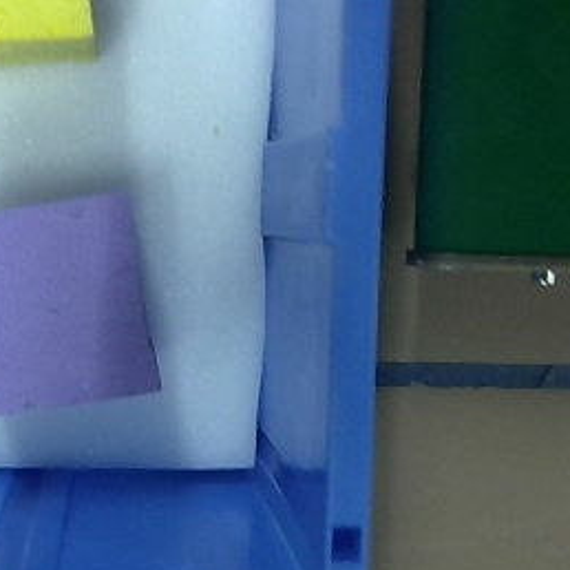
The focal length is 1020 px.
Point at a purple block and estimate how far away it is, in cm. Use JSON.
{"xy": [45, 275], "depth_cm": 31.2}
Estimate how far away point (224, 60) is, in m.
0.356
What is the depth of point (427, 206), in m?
0.338
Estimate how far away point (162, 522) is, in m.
0.338
